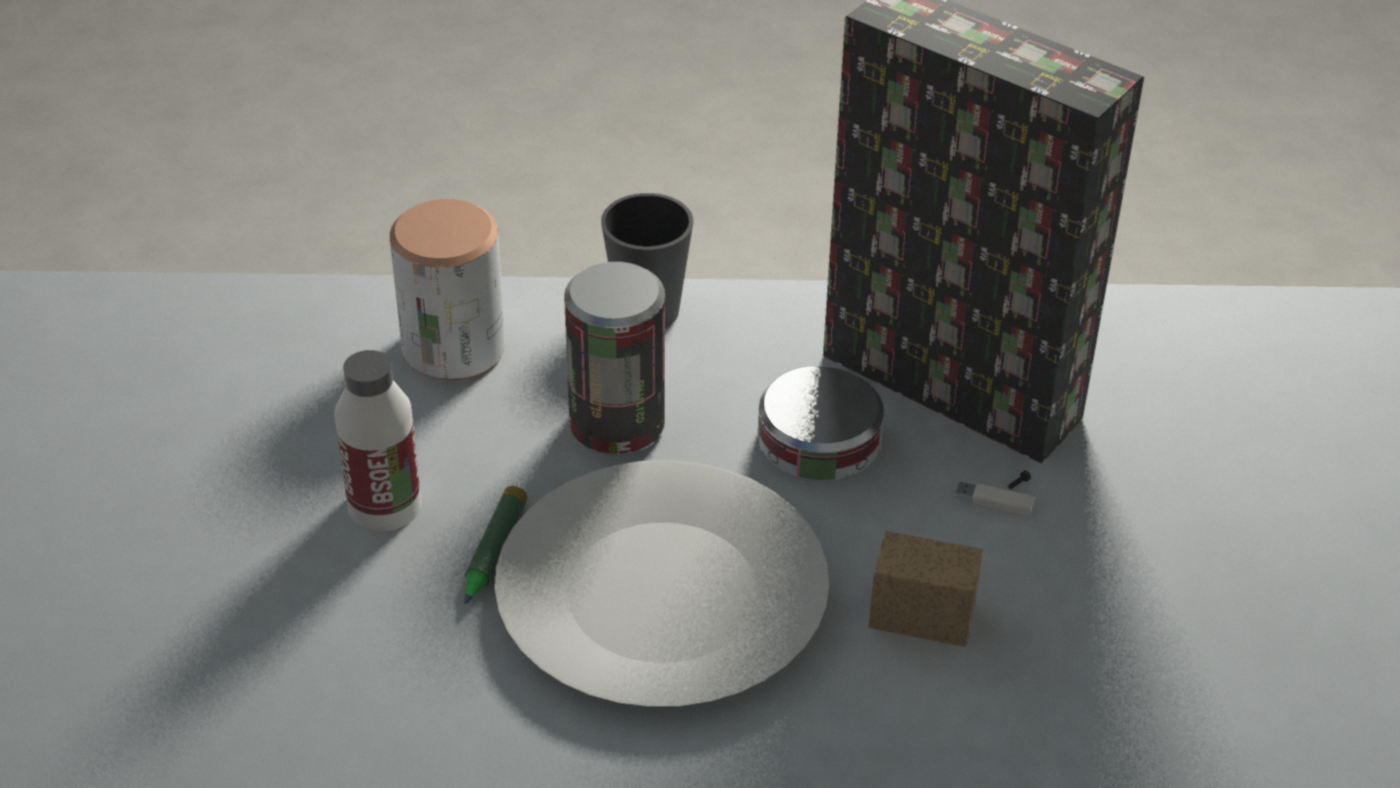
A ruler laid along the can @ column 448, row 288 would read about 13 cm.
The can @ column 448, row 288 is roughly 7 cm across.
